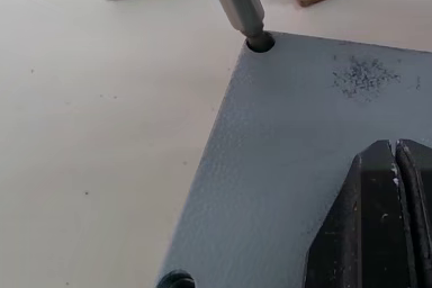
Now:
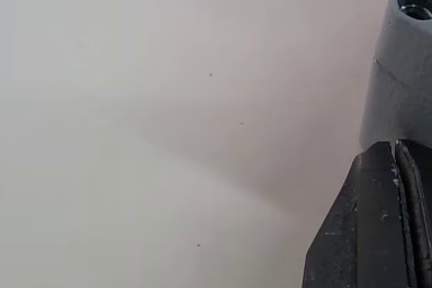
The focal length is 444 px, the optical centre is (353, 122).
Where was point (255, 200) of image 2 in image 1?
out of view
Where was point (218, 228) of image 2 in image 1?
out of view
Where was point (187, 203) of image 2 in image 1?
out of view
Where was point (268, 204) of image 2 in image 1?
out of view
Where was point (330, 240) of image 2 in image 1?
on the gripper
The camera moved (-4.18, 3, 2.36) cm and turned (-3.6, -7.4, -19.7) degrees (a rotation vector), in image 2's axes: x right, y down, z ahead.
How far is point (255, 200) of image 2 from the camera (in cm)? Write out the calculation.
Match in image 1: out of view, so can't triangulate
Estimated depth ≈ 10.6 cm
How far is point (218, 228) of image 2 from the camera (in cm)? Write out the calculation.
Match in image 1: out of view, so can't triangulate
Estimated depth ≈ 10.3 cm
